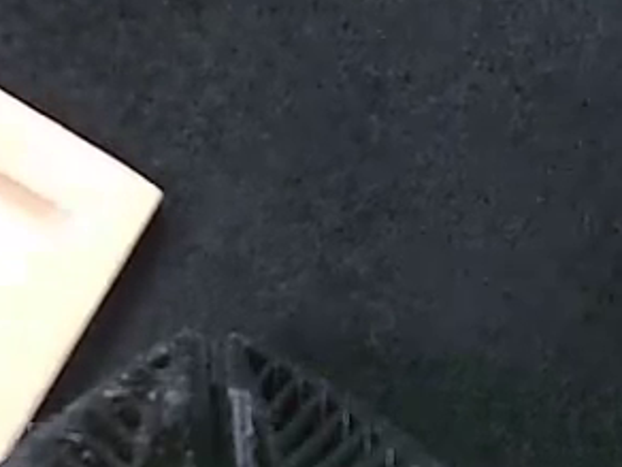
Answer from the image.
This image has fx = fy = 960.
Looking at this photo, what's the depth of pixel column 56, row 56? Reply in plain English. 14 cm.
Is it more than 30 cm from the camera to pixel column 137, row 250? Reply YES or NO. NO
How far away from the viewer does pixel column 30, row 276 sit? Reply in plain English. Approximately 14 cm.
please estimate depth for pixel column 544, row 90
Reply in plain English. That's 16 cm.
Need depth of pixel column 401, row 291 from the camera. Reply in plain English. Estimated at 15 cm.
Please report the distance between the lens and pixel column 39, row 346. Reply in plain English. Somewhere near 13 cm.
